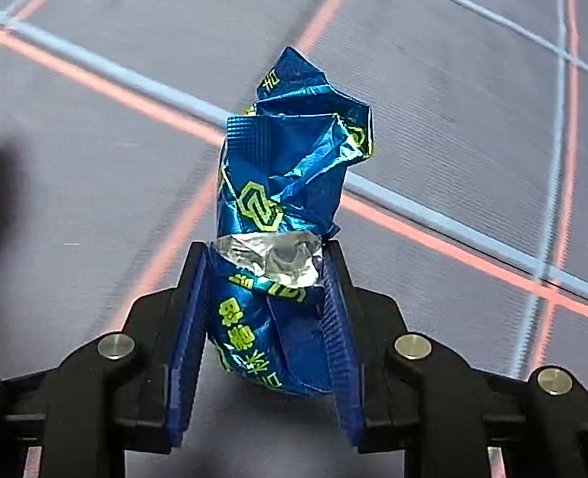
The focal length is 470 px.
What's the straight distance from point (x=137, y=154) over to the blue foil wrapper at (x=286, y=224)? 112 millimetres
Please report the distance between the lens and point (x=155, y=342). 81 millimetres
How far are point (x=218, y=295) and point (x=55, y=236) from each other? 106 millimetres
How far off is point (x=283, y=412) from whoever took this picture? 166 millimetres
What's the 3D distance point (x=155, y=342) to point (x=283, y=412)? 99 millimetres
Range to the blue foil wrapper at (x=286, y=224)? 106 millimetres
